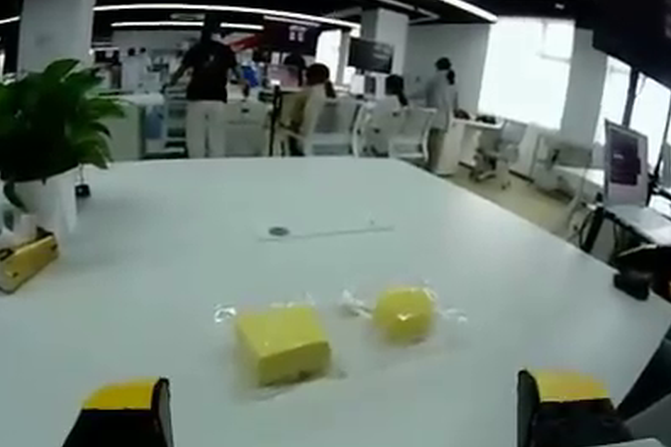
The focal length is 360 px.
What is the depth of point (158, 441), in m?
0.066
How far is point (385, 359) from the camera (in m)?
0.400
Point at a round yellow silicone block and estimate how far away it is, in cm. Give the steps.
Location: (400, 314)
Endpoints: (373, 315), (432, 315)
Size in pixels = 432 - 373 = 59 px
True size: about 7.7 cm
Depth = focal length * true size / size in pixels = 360 * 7.7 / 59 = 47.0 cm
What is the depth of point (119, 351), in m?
0.334
